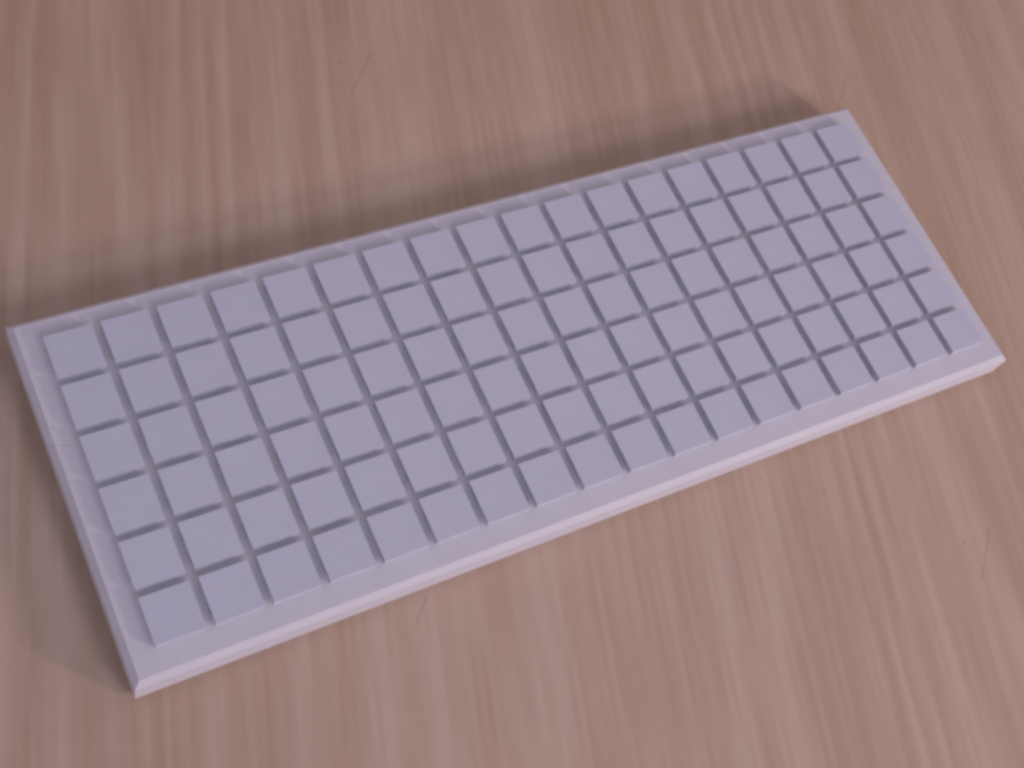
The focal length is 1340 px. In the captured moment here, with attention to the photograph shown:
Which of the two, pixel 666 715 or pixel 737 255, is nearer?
pixel 666 715

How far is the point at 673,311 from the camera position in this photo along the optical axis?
1.658 ft

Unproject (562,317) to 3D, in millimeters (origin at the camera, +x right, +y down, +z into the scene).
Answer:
(19, -24, 492)

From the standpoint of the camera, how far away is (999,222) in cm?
59.1

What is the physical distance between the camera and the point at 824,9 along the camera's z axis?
624 millimetres

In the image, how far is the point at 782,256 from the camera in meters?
0.53

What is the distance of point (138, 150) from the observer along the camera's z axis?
49.9cm

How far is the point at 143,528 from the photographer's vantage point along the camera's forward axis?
0.42 meters

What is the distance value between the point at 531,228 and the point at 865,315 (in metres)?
0.14

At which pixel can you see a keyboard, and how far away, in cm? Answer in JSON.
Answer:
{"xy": [478, 383], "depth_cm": 47.2}

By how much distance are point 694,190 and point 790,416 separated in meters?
0.10

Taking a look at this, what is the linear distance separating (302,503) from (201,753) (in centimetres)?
8.3

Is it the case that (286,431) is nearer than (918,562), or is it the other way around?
(286,431)

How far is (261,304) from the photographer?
0.46m

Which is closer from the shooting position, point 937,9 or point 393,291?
point 393,291

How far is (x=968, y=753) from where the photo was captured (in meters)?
0.47

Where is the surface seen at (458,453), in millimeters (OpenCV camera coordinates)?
(-18, 24, 457)

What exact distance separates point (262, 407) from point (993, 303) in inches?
12.45
